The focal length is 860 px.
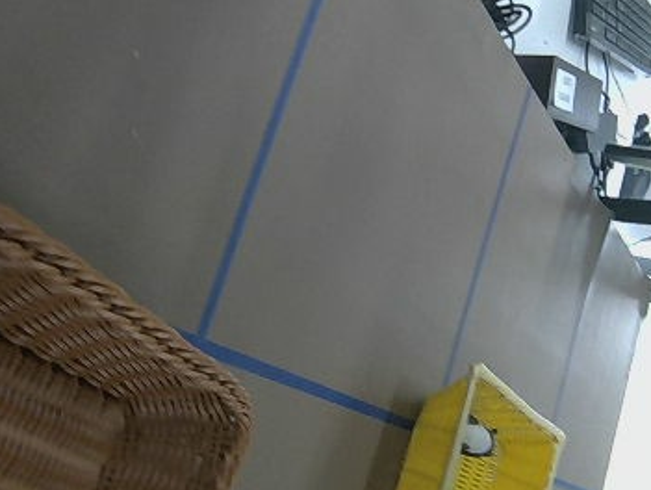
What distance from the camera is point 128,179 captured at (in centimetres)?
47.9

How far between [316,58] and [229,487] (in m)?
0.30

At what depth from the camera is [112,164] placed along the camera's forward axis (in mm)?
467

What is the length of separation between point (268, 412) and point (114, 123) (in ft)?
0.84

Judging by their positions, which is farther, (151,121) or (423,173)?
(423,173)

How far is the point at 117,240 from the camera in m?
0.48

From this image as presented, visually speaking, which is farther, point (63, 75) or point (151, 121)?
point (151, 121)

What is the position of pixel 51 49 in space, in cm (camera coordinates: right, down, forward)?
(-13.5, -9.6, 42.3)

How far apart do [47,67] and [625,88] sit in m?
1.37

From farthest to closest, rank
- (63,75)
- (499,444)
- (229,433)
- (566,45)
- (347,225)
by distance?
(566,45)
(499,444)
(347,225)
(229,433)
(63,75)

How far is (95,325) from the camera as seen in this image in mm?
396

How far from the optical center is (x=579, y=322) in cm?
122.9

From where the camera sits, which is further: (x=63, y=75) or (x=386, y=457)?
(x=386, y=457)

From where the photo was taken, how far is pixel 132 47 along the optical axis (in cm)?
46.6

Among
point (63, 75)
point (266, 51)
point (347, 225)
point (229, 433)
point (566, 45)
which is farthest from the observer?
point (566, 45)

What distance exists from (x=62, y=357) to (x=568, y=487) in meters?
1.05

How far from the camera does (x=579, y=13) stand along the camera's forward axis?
1.33 metres

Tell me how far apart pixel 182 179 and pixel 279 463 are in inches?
9.68

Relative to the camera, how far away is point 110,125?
0.46 metres

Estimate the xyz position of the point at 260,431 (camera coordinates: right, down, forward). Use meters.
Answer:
(-0.046, 0.132, 0.620)

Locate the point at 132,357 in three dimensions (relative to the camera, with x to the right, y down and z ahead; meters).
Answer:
(-0.094, 0.055, 0.425)

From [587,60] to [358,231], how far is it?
86.6 centimetres

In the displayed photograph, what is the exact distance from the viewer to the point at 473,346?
92.2 cm
